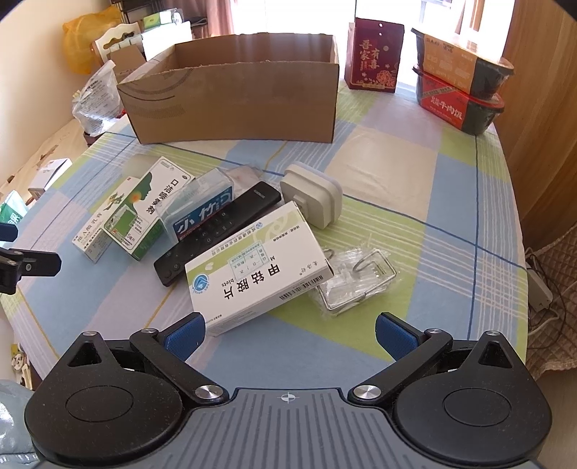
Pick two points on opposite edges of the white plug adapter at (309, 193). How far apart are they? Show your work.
Real size ≈ 7.1 cm
Edges: (282, 178), (341, 212)
Size in pixels = √((341 − 282)² + (212 − 178)²) = 68 px
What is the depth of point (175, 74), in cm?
29.2
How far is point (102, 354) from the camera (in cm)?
6.4
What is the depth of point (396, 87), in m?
0.510
